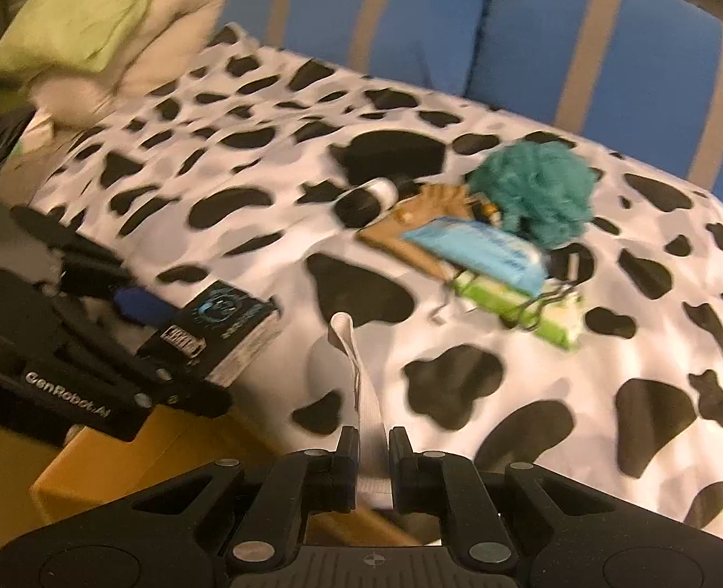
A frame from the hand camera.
distance camera the surface at [429, 77]
Use m. Digits only.
0.627
farther from camera: the surface at [118, 454] than the surface at [603, 103]? Reply YES or NO.
NO
Along the viewing direction, how far away is the surface at [485, 443] (m)? Digits only.
0.250
The surface at [603, 103] is how far from the surface at [485, 443] (m)? Digits only.
0.529
